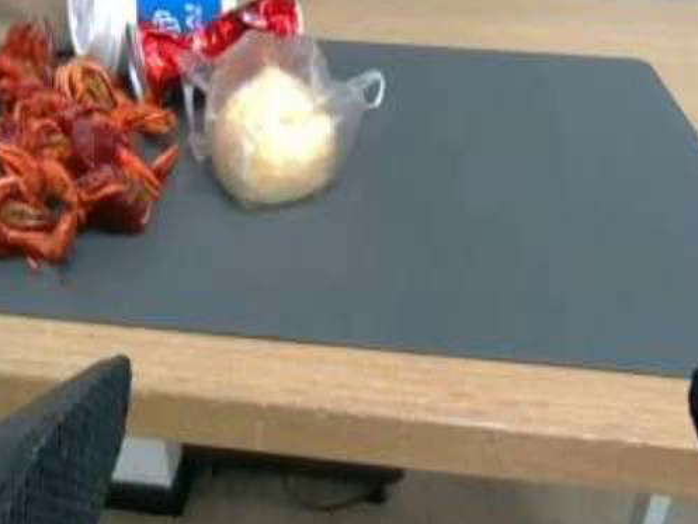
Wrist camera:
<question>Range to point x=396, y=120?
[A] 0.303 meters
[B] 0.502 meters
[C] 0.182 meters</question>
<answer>B</answer>
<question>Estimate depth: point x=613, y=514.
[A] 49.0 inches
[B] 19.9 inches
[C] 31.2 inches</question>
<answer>A</answer>
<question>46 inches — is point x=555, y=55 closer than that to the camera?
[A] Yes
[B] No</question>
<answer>A</answer>
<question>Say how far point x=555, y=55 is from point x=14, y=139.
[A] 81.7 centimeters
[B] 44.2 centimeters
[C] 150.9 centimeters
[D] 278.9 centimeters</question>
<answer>B</answer>
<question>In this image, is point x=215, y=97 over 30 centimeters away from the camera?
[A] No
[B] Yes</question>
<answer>B</answer>
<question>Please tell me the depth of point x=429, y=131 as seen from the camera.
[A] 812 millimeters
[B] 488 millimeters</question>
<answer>B</answer>
